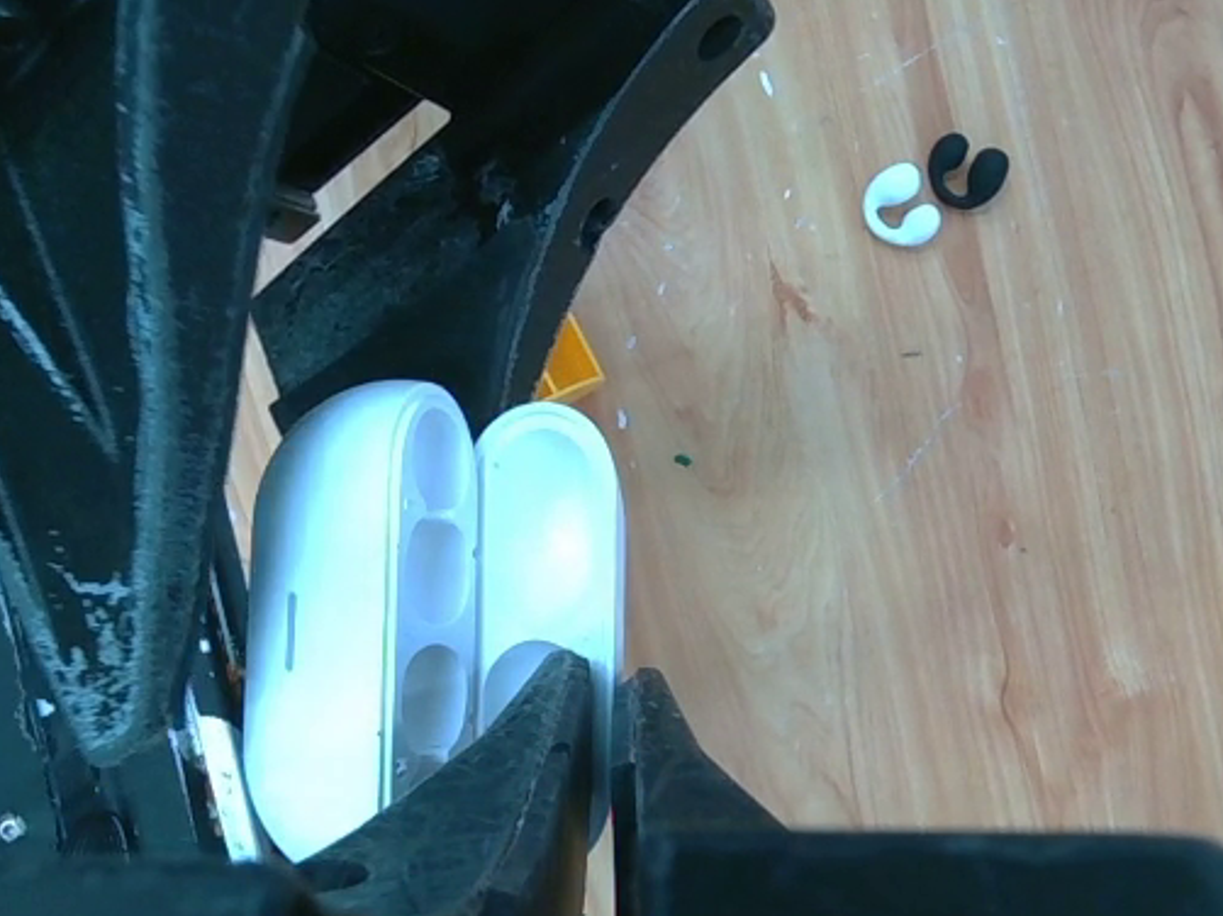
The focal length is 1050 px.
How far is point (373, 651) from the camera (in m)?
0.127
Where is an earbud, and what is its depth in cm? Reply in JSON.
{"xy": [895, 186], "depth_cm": 35.1}
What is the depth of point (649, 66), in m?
0.148
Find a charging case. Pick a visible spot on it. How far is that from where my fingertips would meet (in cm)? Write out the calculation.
Where the fingertips would meet: at (602, 683), depth ≈ 14.9 cm
Charging case: at (437, 537), depth ≈ 13.8 cm
Forward = object depth - fingertip depth = 13.8 - 14.9 = -1.1 cm
Right of the fingertips ≈ -2.1 cm
Down from the fingertips ≈ -2.1 cm
Total distance = √(forward² + right² + down²) = √((-1.1)² + (-2.1)² + (-2.1)²) = 3.2 cm
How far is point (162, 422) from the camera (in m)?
0.110
